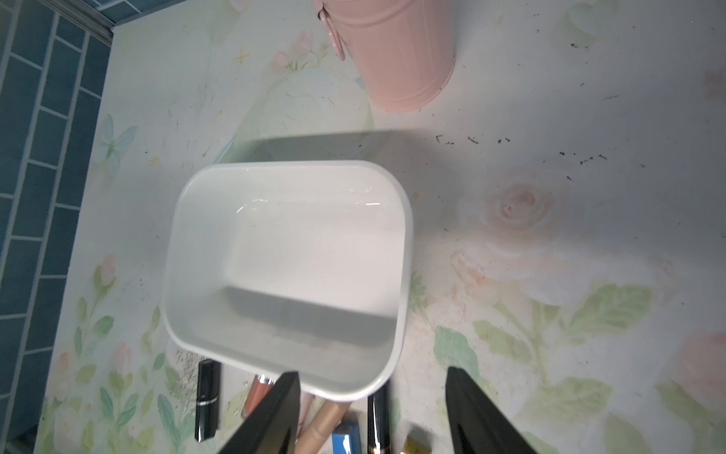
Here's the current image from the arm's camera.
Operator: Quick one: fingertip distance to the pink pen cup? Tell me briefly.
Robot: 202 millimetres, roughly.
Operator: Robot self-check: advance 100 millimetres in gripper direction; still short of the beige tube at [329, 417]? Return a boolean.
Robot: false
Operator: Determine whether the beige tube at [329, 417] is positioned to the right of the gripper in the frame. Return a boolean.
Robot: false
